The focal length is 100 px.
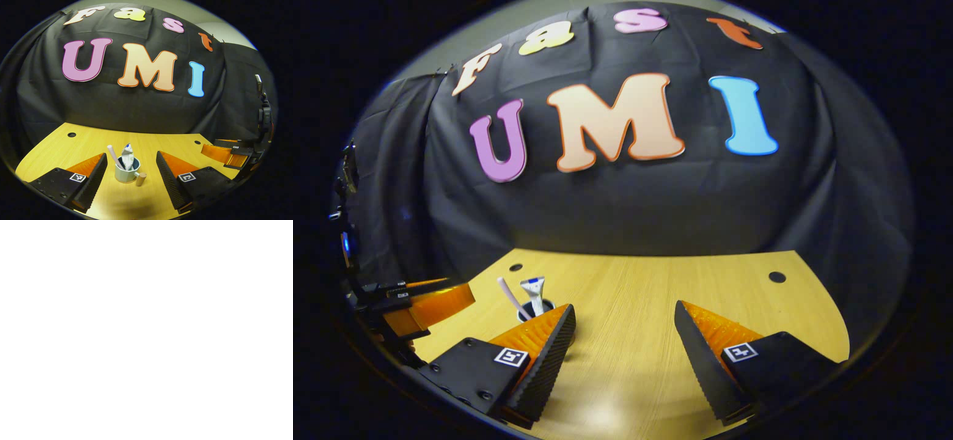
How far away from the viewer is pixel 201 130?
782mm

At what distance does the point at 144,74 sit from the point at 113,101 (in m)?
0.238

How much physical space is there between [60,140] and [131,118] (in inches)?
17.35

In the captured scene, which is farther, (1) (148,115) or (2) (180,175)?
(1) (148,115)

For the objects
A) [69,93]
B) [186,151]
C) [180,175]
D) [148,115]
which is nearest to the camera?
[180,175]

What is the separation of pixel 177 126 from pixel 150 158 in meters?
0.398

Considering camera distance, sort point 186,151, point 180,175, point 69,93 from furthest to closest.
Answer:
1. point 186,151
2. point 69,93
3. point 180,175

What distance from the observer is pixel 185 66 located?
1.886 ft

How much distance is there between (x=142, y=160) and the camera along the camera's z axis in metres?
0.370

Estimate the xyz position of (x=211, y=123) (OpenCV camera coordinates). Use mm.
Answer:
(636, 137, 784)

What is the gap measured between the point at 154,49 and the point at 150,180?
0.723 metres

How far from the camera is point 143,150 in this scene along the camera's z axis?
443 mm

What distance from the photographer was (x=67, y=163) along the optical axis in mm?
222

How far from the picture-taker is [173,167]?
0.095 meters

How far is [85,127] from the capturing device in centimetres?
51.8

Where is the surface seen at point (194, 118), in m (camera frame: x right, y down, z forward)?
(0.401, 0.078, 0.740)

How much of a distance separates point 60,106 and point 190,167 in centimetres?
64.5

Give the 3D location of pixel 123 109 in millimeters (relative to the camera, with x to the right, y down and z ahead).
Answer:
(-133, -5, 545)

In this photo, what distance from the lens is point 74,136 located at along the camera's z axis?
0.403m

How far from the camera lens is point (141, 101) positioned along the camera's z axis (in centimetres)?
56.3

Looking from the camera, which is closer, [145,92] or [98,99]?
[98,99]

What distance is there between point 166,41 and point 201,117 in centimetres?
72.6

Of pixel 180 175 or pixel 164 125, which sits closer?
pixel 180 175
